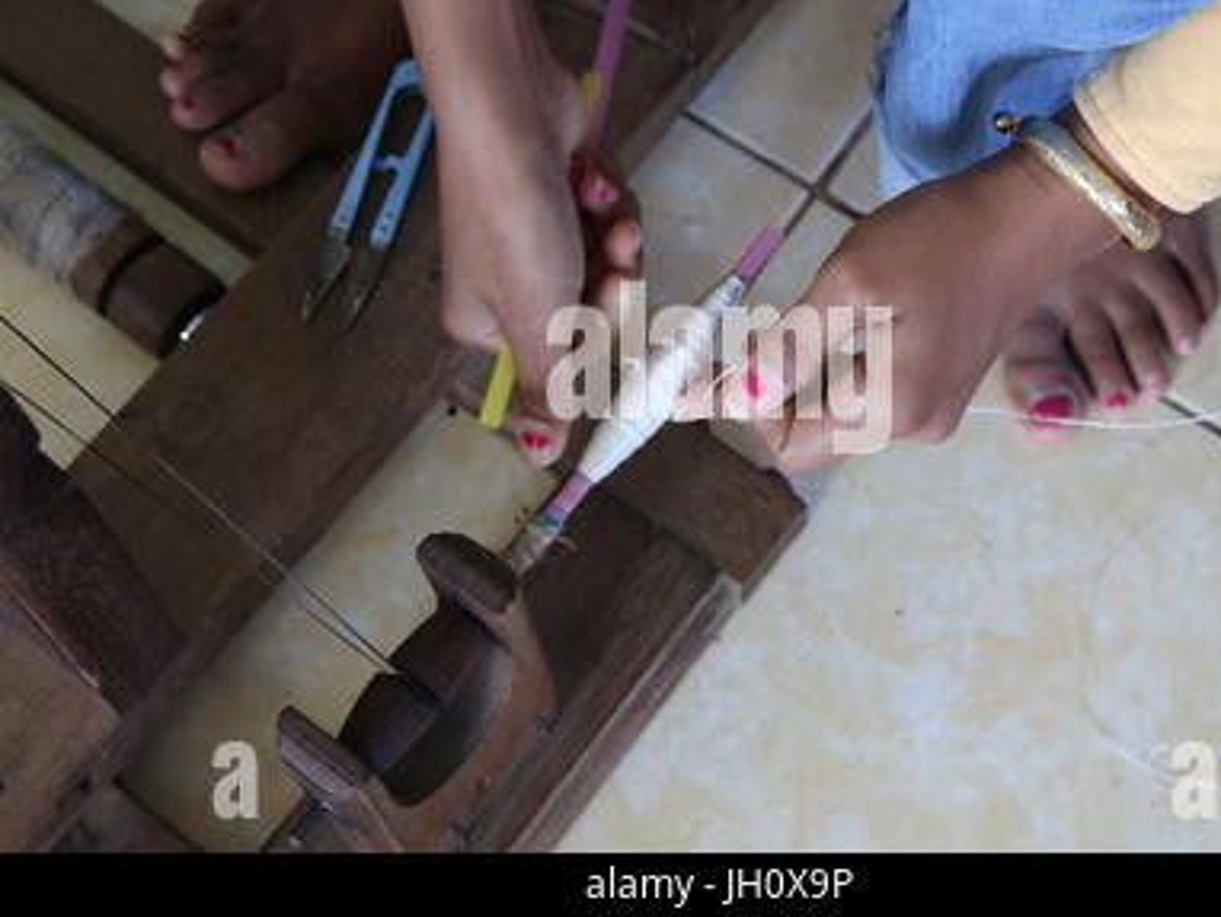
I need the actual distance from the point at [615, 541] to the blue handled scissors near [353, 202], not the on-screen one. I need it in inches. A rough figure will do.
7 inches
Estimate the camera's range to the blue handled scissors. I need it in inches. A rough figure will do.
39 inches
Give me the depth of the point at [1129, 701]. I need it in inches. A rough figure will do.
39 inches
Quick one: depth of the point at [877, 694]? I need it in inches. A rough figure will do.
39 inches
